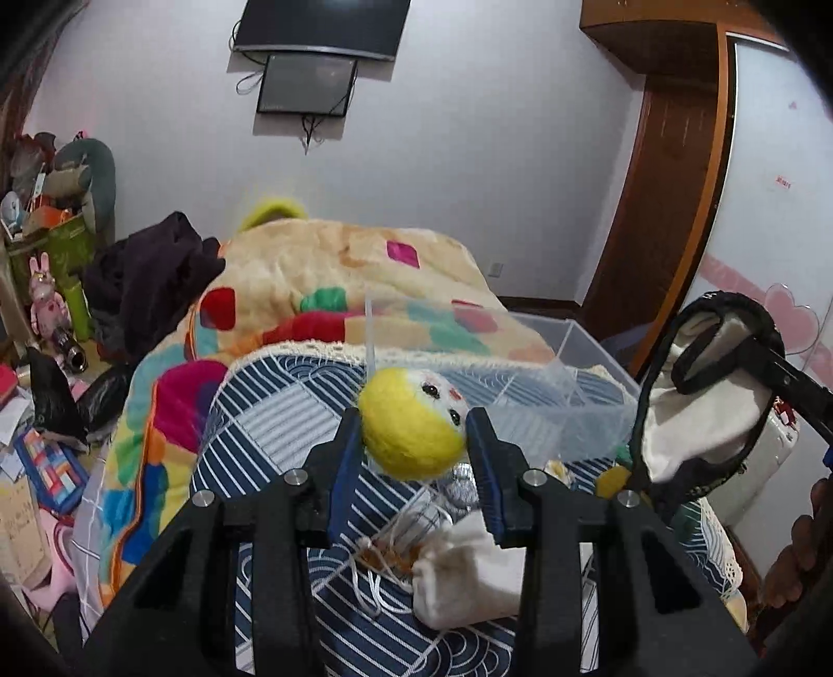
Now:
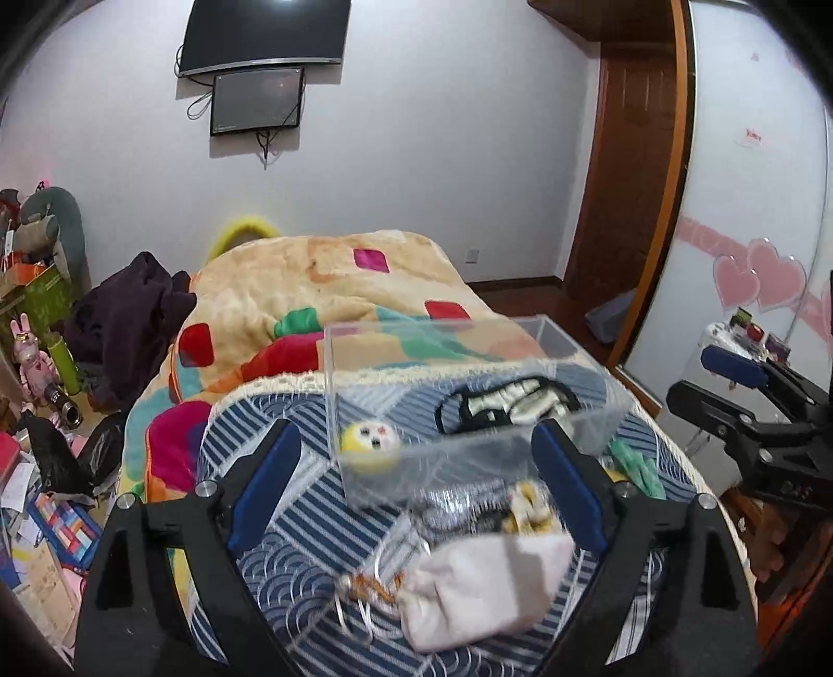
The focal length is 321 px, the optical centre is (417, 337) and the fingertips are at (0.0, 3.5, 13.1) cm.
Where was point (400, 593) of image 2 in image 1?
[417, 564]
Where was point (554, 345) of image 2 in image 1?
[581, 350]
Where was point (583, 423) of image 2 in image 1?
[600, 421]
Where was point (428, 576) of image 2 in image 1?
[449, 547]
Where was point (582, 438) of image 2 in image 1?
[597, 438]
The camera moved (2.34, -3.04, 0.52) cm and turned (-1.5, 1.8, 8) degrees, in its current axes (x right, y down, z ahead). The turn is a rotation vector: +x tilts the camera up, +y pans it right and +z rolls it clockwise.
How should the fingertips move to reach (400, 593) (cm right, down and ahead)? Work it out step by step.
Match in image 1: (417, 564)
Lens distortion: too large to triangulate
Estimated depth: about 14.4 cm
Right of the camera: about -1.0 cm
Down from the camera: about 15.1 cm
Offset = (right, down, depth) - fingertips = (-1.0, 15.1, 14.4) - (0.0, 3.5, 13.1) = (-1.0, 11.6, 1.3) cm
Is that point where the fingertips would close? no
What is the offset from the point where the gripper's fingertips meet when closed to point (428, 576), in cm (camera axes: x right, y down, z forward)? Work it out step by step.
Match in image 1: (449, 547)
Lens distortion: too large to triangulate
Estimated depth: about 13.8 cm
Right of the camera: about 0.6 cm
Down from the camera: about 12.9 cm
Offset = (right, down, depth) - fingertips = (0.6, 12.9, 13.8) - (0.0, 3.5, 13.1) = (0.6, 9.4, 0.7) cm
Is that point where the fingertips would close? no
